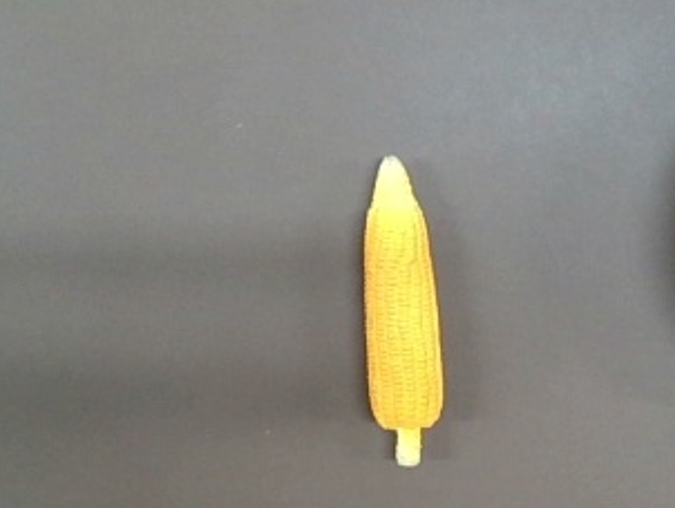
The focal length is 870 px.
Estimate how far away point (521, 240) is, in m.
0.587
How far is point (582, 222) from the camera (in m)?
0.584
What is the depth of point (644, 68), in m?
0.565
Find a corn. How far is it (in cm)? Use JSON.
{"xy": [398, 292], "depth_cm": 56.2}
